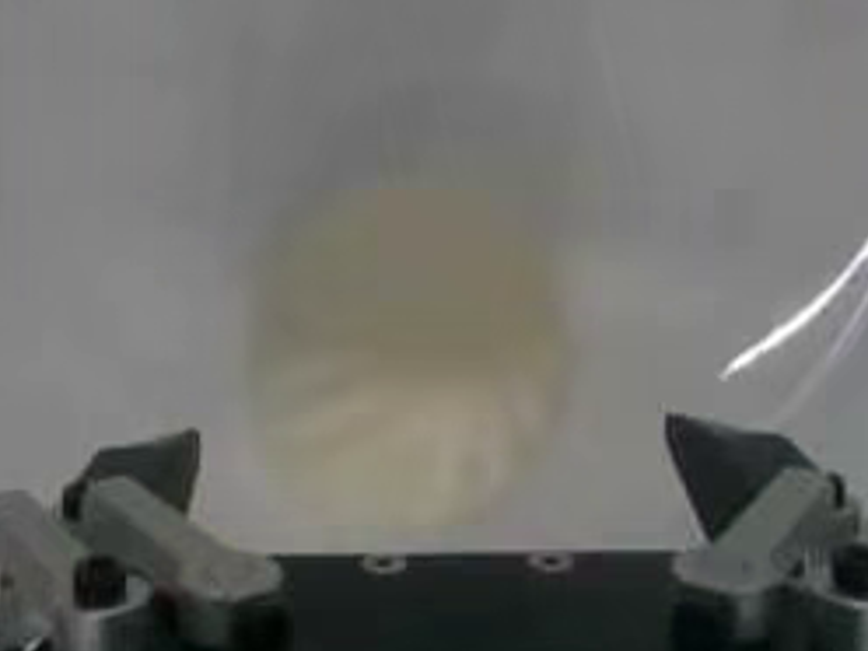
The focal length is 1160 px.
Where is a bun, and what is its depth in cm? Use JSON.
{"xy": [407, 358], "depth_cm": 28.8}
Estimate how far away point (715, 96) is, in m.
0.30
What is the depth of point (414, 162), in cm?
28.5
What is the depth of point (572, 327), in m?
0.30
